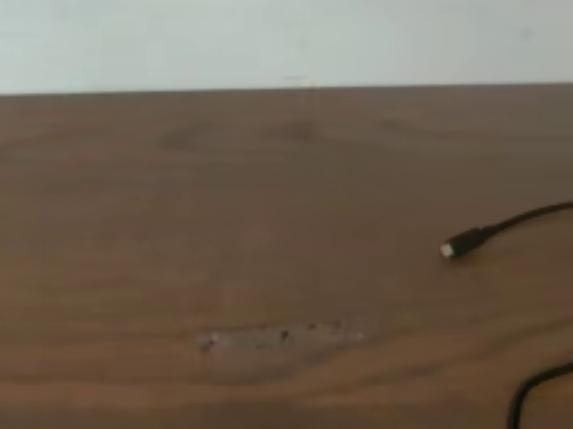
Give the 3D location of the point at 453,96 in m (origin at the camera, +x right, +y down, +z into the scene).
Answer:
(0.133, -0.095, 0.619)

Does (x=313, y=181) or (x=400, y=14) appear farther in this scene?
(x=400, y=14)

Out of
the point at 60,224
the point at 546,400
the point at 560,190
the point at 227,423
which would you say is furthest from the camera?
the point at 560,190

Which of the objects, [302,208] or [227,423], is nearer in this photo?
[227,423]

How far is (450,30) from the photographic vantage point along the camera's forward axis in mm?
615

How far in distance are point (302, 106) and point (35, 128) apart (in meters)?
0.207

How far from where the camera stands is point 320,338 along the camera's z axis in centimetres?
36.3

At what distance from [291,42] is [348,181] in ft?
0.530

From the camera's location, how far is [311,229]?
443mm

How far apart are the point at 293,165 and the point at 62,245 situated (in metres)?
0.169

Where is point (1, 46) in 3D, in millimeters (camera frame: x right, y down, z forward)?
(-225, -132, 561)

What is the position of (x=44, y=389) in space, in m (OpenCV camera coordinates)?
(-0.109, 0.078, 0.322)

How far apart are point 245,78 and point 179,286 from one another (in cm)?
26.6

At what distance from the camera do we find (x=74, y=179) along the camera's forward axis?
18.80 inches

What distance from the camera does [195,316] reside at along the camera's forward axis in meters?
0.370

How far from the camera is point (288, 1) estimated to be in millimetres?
581

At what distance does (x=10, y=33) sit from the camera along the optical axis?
0.557 meters

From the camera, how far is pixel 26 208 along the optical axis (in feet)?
1.460

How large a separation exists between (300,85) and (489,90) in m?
0.156

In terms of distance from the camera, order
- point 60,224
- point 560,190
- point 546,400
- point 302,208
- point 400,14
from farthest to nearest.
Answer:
point 400,14 > point 560,190 > point 302,208 > point 60,224 > point 546,400

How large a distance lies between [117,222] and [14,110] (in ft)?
0.622

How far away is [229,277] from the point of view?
39.9cm

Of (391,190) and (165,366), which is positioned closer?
(165,366)
